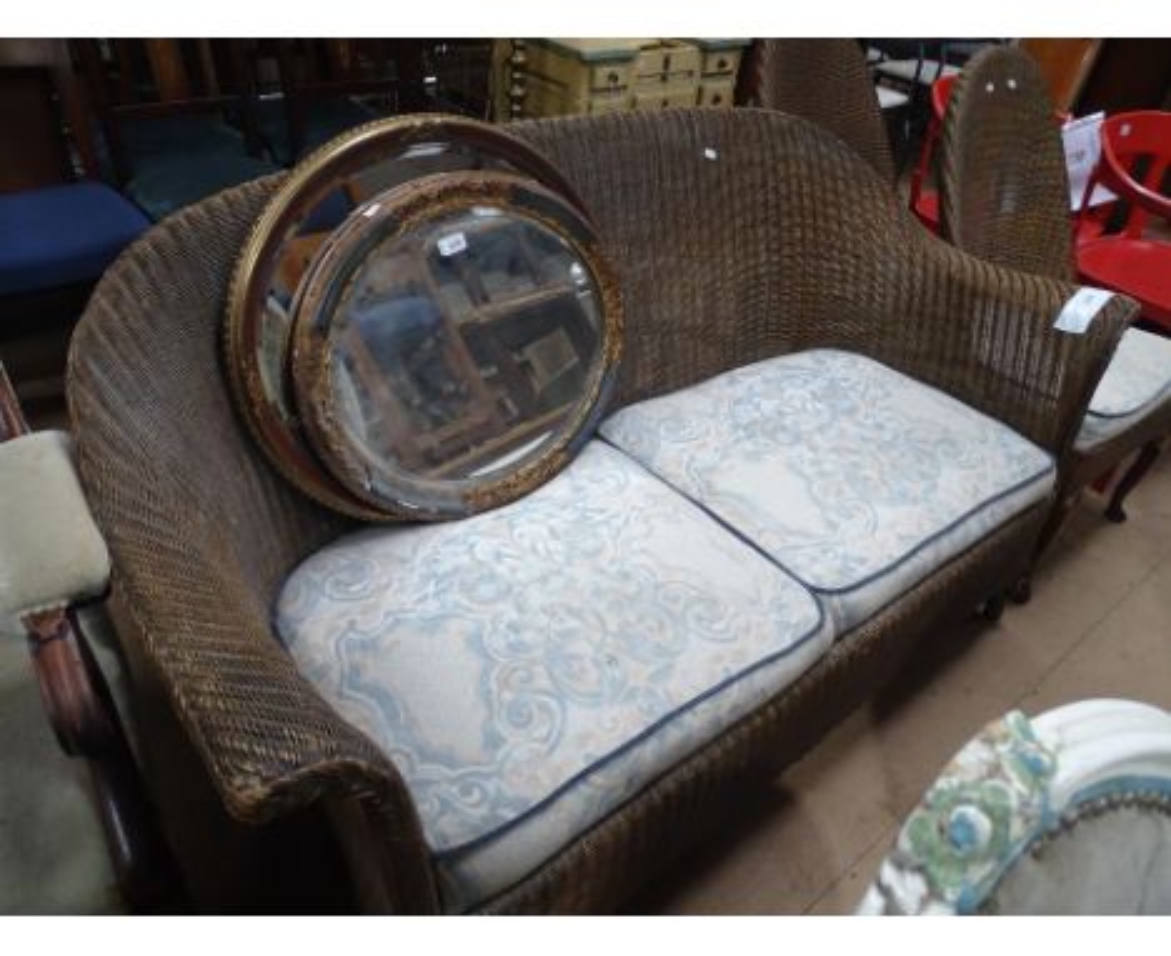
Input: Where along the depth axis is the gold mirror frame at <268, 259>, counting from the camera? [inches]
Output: about 42.5 inches
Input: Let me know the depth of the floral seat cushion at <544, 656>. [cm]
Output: about 107.7 centimeters
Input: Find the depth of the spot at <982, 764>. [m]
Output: about 0.642 meters
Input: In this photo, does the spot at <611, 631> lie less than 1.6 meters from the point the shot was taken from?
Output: yes
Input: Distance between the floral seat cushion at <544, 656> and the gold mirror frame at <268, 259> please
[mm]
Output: about 524 millimeters
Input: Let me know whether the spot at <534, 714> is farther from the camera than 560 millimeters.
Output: yes
